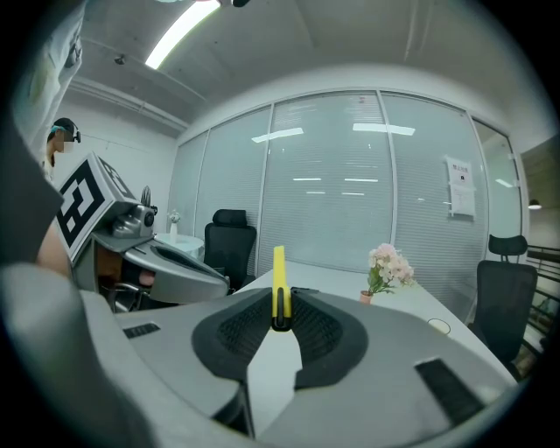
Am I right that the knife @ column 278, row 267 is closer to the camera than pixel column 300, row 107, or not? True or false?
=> True.
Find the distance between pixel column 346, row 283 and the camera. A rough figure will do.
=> Approximately 72 cm.
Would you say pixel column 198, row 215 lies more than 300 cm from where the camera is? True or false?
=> False.
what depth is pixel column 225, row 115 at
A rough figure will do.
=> Approximately 158 cm.
